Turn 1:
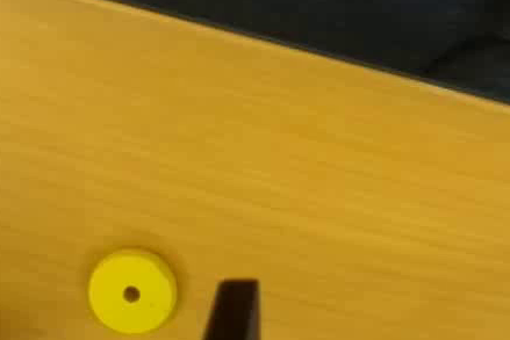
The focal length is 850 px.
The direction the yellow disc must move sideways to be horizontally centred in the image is right.
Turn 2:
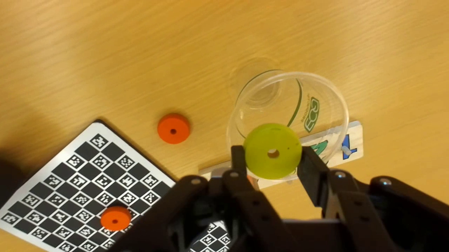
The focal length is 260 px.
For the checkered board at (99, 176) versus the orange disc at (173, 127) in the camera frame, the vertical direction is down.
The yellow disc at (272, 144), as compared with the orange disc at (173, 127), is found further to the right in the image.
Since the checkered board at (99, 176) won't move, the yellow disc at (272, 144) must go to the left in the image to meet it.
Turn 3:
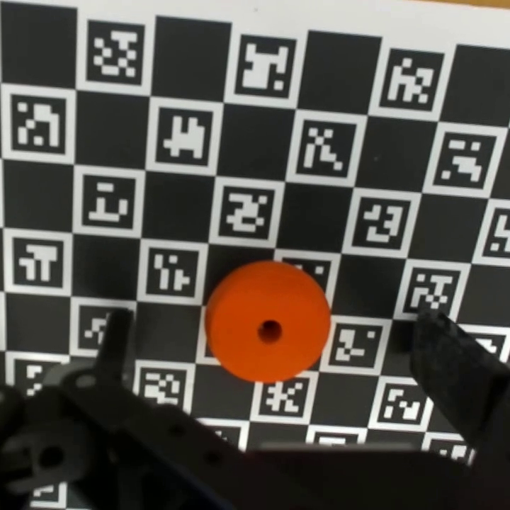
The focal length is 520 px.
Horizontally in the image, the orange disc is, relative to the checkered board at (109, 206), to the right.
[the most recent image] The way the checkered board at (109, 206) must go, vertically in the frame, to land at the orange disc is down.
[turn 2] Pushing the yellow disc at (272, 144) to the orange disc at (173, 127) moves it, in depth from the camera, farther
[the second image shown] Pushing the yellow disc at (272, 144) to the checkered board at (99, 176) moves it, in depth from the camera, farther
